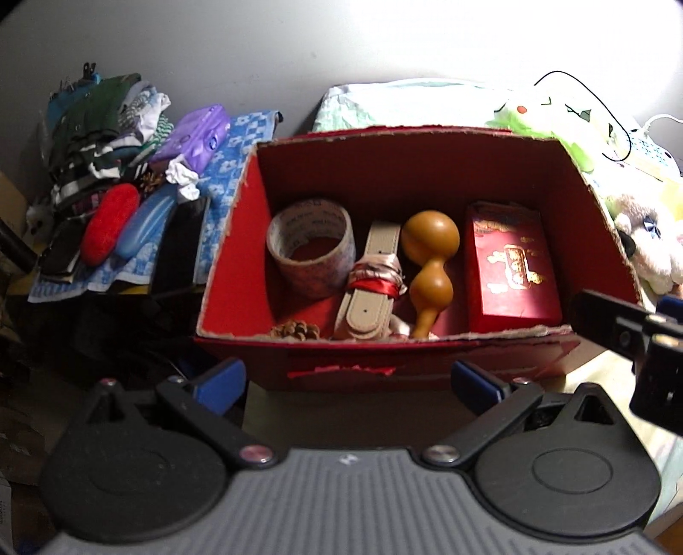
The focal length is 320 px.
The scene depth at the blue case located at (147, 224) is 0.40 m.
Depth comparison of the blue patterned cloth located at (230, 162) and the beige strap located at (369, 281): the farther is the blue patterned cloth.
In the comparison between the red cardboard box located at (427, 170) and the purple packet located at (200, 132), the closer to the camera is the red cardboard box.
From the viewpoint of this photo, the brown gourd located at (429, 268) is 0.28 m away.
